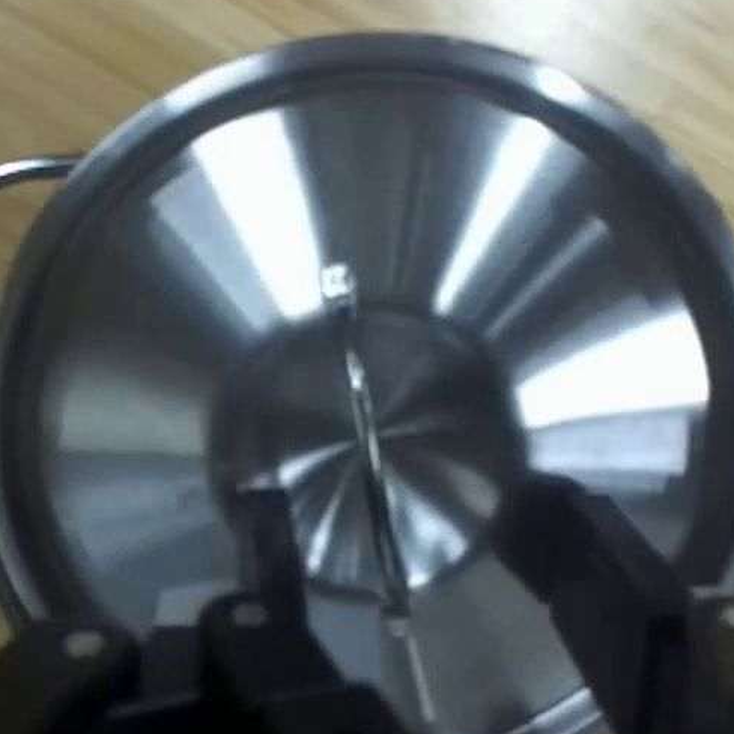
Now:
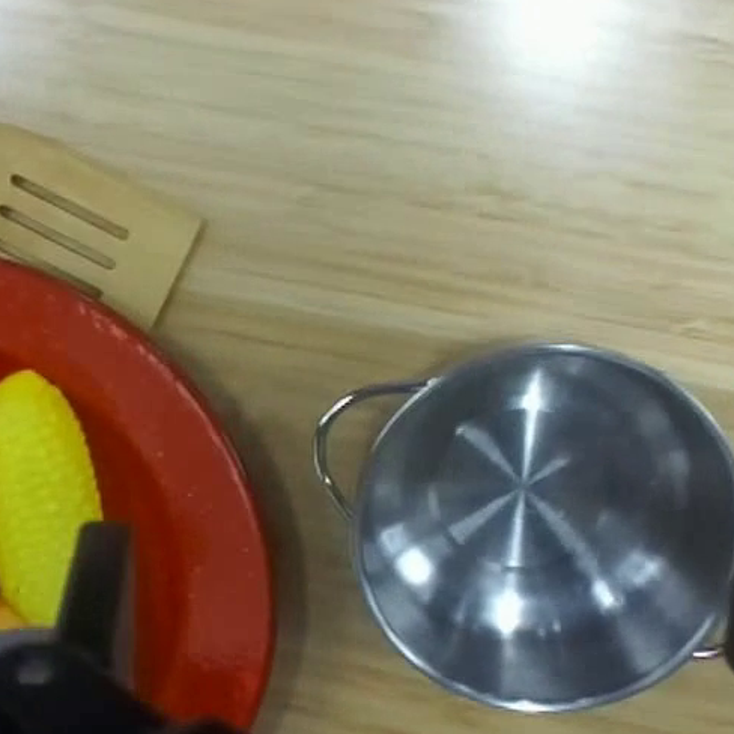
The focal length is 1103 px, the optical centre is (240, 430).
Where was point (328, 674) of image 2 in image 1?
out of view
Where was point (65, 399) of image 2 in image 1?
out of view
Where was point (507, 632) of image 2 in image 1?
hidden
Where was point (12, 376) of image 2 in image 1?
out of view
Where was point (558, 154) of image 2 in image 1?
out of view
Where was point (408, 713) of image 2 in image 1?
out of view
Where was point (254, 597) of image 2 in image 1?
out of view
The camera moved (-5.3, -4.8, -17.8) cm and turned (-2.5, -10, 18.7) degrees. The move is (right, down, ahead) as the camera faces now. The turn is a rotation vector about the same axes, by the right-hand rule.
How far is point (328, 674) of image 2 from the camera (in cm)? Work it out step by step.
In image 1: out of view, so can't triangulate
Depth: about 42.7 cm
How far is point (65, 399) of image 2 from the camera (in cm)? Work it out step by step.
In image 1: out of view, so can't triangulate
Depth: about 39.7 cm
